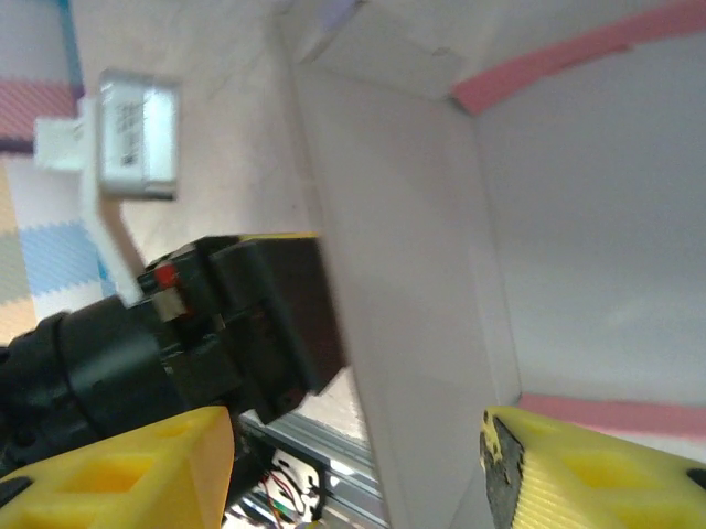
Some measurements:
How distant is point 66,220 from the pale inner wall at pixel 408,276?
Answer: Roughly 553 mm.
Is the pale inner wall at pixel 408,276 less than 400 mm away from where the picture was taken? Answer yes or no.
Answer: Yes.
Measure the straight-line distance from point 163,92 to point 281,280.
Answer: I get 76 mm.
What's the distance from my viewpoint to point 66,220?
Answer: Maybe 568 mm.
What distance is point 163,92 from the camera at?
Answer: 146 mm or so.
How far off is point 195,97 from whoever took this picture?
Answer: It's roughly 399 mm from the lens.
